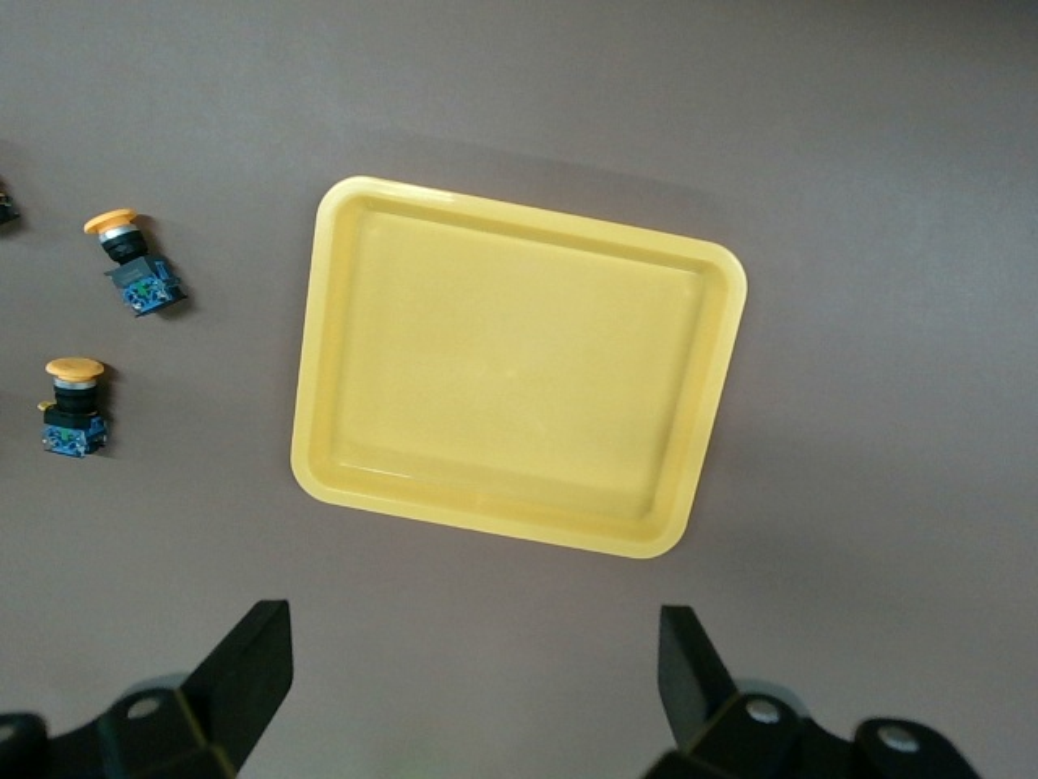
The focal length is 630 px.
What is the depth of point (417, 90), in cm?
47.7
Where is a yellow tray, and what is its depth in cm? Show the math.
Position in the image: (513, 365)
Endpoints: (305, 332), (716, 408)
Size in pixels = sqrt((716 - 305)^2 + (408 - 332)^2) = 418 px
True size ≈ 33.2 cm
Depth = focal length * true size / size in pixels = 630 * 33.2 / 418 = 50.0 cm
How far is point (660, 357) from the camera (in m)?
0.52
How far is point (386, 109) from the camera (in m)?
0.48
